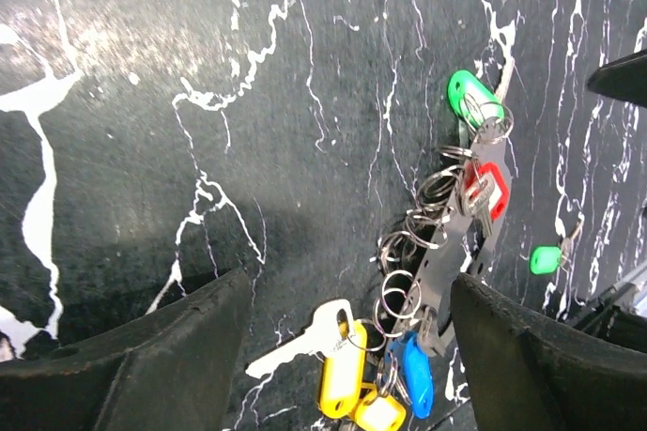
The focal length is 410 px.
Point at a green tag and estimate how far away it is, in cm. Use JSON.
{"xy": [465, 84], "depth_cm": 21.3}
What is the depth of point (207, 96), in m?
0.13
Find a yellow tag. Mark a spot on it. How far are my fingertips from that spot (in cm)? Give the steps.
Where the fingertips would meet: pixel (347, 277), depth ≈ 14.9 cm
Yellow tag: pixel (379, 413), depth ≈ 21.4 cm
Ahead = object depth − fingertip depth = 21.4 − 14.9 = 6.5 cm
Right of the fingertips ≈ 1.6 cm
Down from the fingertips ≈ 8.0 cm
Straight-line distance = √(ahead² + right² + down²) = √(6.5² + 1.6² + 8.0²) = 10.4 cm
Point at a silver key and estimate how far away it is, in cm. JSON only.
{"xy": [321, 338], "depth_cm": 18.1}
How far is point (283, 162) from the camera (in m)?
0.15
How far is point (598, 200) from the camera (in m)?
0.39
